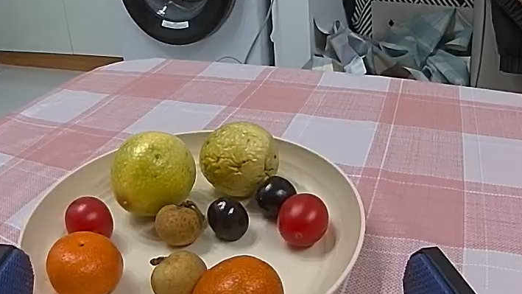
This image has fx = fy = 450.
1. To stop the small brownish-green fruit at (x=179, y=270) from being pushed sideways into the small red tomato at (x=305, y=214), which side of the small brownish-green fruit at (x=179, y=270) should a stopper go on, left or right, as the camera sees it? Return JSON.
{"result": "right"}
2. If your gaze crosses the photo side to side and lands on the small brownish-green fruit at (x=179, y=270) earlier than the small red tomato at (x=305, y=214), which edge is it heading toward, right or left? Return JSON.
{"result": "right"}
